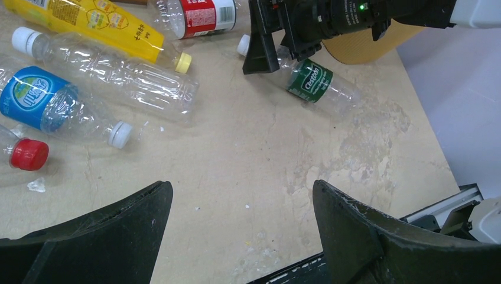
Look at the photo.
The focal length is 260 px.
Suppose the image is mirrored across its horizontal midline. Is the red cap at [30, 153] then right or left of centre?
left
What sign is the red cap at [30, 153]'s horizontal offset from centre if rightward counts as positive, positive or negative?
negative
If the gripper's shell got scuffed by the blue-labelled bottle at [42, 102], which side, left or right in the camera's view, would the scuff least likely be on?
right
